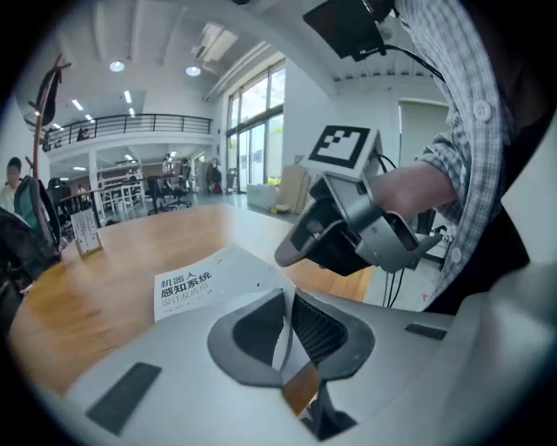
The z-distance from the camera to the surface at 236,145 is 4.16 metres.
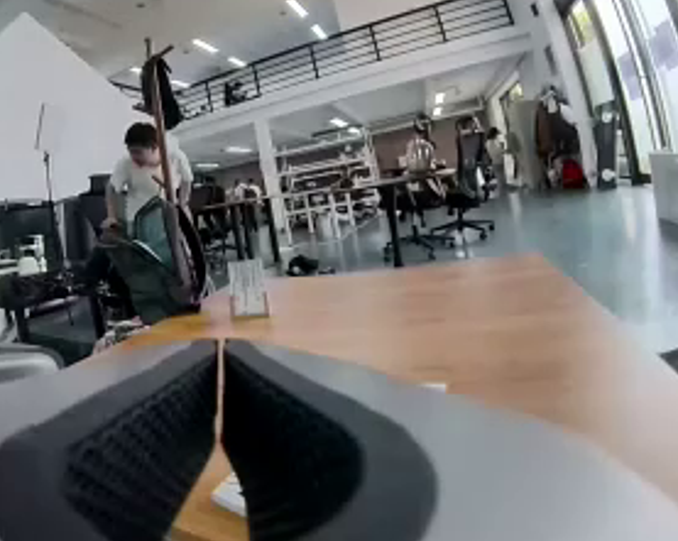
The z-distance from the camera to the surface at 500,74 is 5.40 metres.
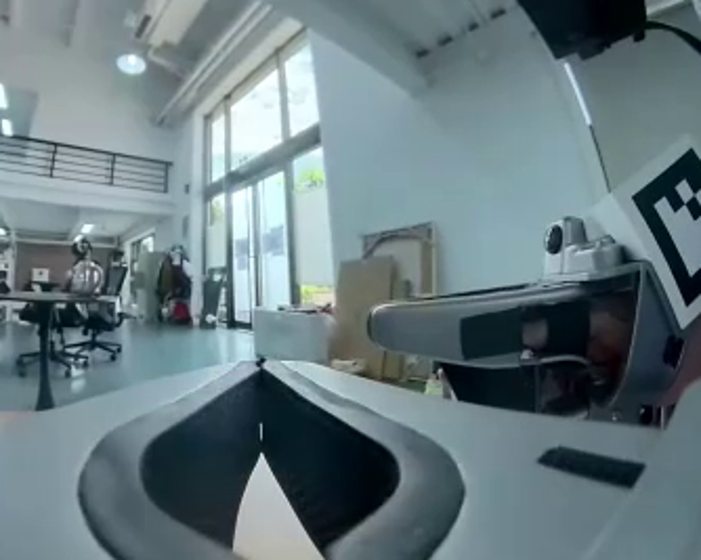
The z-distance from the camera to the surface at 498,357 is 0.15 metres.
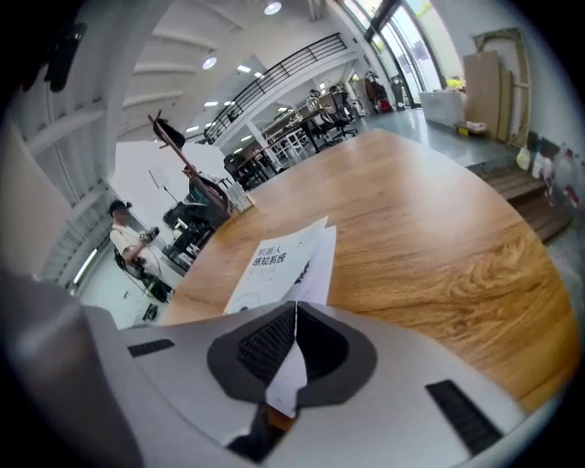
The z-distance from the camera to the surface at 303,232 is 0.28 metres.
